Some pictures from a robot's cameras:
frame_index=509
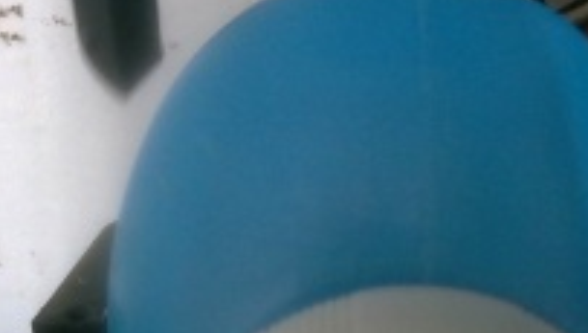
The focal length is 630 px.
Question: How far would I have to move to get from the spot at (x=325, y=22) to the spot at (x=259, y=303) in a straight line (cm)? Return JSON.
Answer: {"answer_cm": 4.1}

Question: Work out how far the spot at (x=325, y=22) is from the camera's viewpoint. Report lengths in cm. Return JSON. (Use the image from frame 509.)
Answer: {"answer_cm": 9.2}

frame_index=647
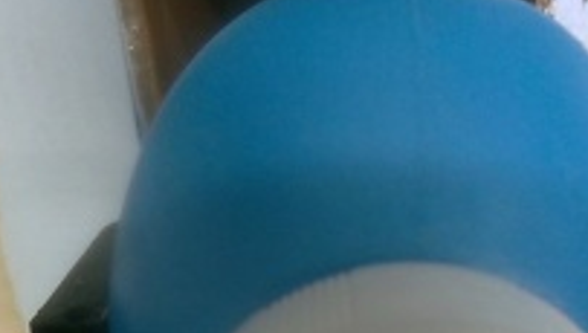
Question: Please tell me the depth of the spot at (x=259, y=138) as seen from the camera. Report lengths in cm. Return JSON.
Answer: {"answer_cm": 8.6}

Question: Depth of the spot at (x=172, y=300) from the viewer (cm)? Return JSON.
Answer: {"answer_cm": 8.6}

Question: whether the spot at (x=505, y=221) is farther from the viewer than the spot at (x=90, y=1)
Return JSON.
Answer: {"answer": false}

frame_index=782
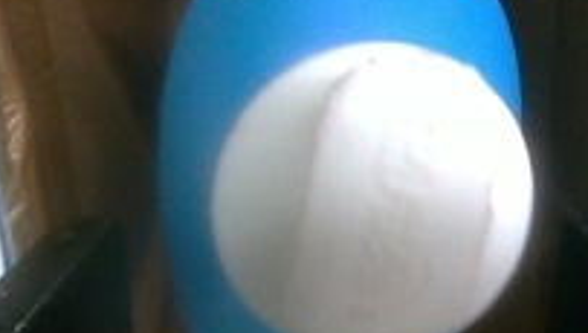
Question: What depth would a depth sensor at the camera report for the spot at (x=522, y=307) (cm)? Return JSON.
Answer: {"answer_cm": 13.3}

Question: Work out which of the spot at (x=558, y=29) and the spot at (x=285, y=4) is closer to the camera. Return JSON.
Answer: {"answer": "spot at (x=285, y=4)"}

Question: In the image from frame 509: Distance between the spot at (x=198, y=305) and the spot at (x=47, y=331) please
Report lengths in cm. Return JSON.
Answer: {"answer_cm": 2.6}

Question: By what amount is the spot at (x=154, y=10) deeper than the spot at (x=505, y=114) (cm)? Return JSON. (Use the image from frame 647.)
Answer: {"answer_cm": 7.9}

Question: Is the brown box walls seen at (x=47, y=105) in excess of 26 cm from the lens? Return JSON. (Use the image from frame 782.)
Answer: {"answer": false}

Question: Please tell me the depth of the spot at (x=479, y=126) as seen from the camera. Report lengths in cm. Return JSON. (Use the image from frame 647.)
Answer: {"answer_cm": 8.4}

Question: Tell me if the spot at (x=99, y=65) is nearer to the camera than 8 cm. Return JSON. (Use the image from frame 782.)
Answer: {"answer": false}

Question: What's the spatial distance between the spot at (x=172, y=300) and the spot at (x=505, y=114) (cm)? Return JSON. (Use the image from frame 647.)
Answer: {"answer_cm": 5.2}

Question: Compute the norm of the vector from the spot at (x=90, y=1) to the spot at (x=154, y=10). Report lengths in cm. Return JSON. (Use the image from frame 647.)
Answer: {"answer_cm": 16.7}

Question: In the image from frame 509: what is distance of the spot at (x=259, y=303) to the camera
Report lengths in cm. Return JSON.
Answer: {"answer_cm": 8.0}

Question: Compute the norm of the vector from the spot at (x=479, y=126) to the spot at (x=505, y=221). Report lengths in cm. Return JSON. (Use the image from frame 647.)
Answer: {"answer_cm": 1.3}

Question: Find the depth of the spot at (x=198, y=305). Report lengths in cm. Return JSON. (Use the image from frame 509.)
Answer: {"answer_cm": 8.4}

